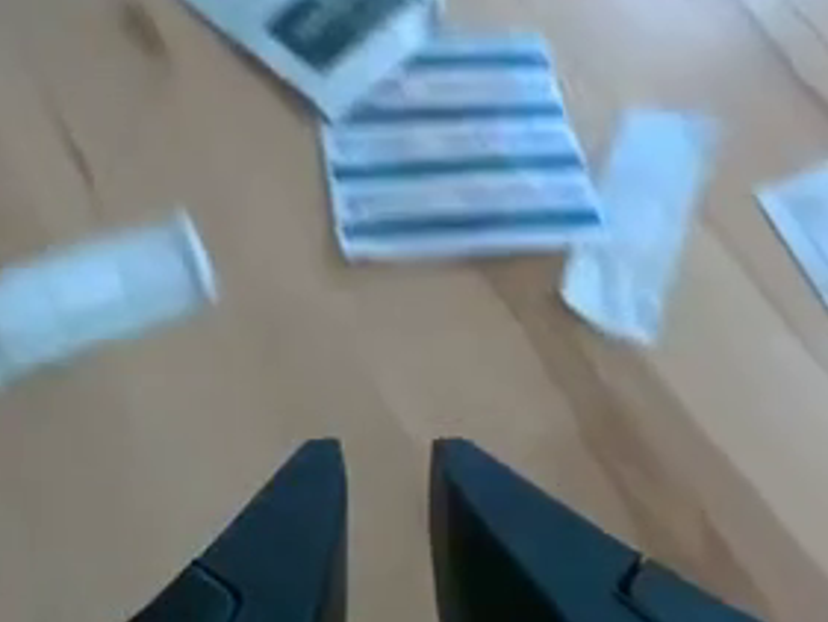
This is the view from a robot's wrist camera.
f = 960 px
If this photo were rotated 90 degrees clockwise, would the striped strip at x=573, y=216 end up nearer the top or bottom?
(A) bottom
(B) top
(A)
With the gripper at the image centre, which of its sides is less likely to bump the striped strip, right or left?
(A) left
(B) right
(A)
